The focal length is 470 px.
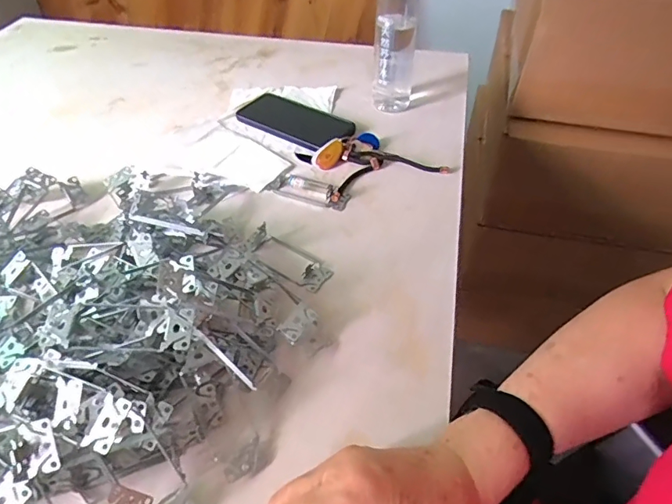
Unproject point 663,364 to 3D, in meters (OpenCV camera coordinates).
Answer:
(0.220, 0.075, 0.313)

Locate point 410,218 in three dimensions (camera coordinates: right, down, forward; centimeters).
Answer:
(8.5, -3.8, 53.4)

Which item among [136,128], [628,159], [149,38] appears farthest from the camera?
[149,38]

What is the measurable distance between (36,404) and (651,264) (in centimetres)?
99.4

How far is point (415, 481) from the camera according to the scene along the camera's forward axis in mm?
276

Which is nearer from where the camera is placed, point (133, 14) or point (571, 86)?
point (571, 86)

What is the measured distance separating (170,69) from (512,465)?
77.4cm

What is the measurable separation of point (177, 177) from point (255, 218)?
0.395 feet

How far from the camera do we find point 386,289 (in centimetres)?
46.4

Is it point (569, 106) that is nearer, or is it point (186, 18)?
point (569, 106)

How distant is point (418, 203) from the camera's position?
21.65 inches

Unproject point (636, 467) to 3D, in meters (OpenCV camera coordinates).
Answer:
(0.219, 0.157, 0.340)

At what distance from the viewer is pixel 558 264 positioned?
95.8cm

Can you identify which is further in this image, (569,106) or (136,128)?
(569,106)

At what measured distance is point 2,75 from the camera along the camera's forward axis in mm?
763

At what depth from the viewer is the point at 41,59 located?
0.793 meters

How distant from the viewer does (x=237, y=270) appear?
43.3 cm

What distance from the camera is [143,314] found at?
0.371 metres

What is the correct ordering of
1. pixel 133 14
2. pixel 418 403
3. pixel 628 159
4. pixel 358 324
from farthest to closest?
1. pixel 133 14
2. pixel 628 159
3. pixel 358 324
4. pixel 418 403

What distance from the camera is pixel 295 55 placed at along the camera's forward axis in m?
0.796

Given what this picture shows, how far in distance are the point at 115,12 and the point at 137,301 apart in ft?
4.510

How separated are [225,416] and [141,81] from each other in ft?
1.979

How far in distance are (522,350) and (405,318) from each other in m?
0.861
